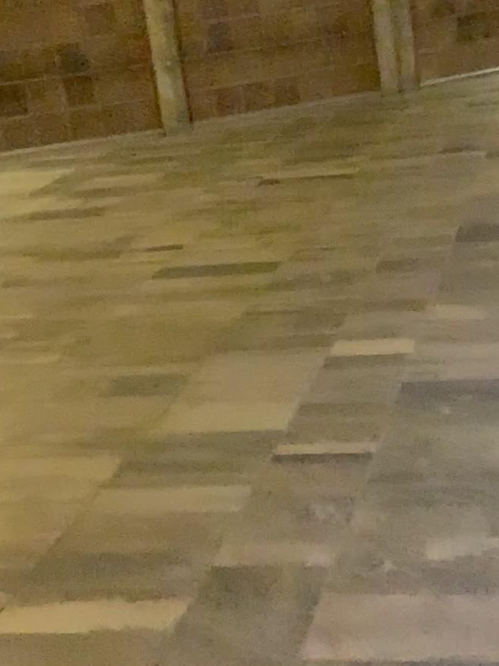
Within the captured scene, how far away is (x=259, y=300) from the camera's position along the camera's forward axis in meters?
4.90

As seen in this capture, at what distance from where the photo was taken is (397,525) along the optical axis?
302cm

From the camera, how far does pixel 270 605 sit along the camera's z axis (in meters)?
2.75

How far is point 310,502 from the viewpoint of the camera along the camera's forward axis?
321cm

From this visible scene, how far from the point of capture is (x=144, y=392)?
13.6 feet

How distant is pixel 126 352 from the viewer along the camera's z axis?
14.9ft

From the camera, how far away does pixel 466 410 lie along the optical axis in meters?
3.65

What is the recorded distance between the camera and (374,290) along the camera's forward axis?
484 centimetres

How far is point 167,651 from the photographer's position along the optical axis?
8.65ft
